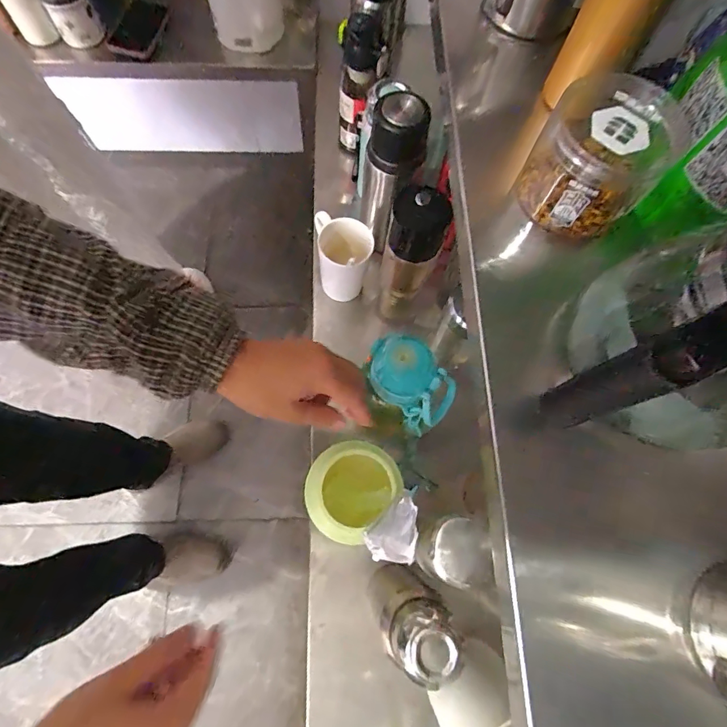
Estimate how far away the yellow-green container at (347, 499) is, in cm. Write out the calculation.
Edge pixels: (380, 447), (317, 530)
Real span ≈ 11.7 cm
Span in pixels = √((380 − 317)² + (530 − 447)²) = 104 px
Focal length ≈ 410 px
Distance = focal length × real span ÷ span in pixels = 410 × 11.7 ÷ 104 = 46.1 cm
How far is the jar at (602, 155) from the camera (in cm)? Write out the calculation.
Edge pixels: (652, 83), (542, 230)
Real span ≈ 13.1 cm
Span in pixels = √((652 − 542)² + (230 − 83)²) = 184 px
Distance = focal length × real span ÷ span in pixels = 410 × 13.1 ÷ 184 = 29.2 cm
